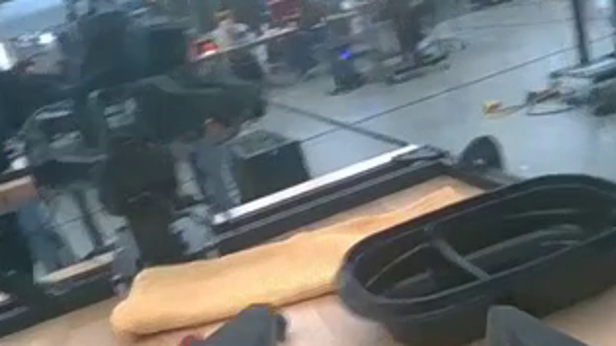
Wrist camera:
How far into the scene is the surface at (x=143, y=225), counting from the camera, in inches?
28.2 inches.
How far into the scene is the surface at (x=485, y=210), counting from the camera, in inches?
20.8 inches.
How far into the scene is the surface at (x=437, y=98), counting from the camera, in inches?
173.3 inches.
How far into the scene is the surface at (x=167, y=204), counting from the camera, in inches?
28.3 inches.
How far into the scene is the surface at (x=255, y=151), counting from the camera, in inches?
103.5 inches.
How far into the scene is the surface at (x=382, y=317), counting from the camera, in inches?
16.5 inches.
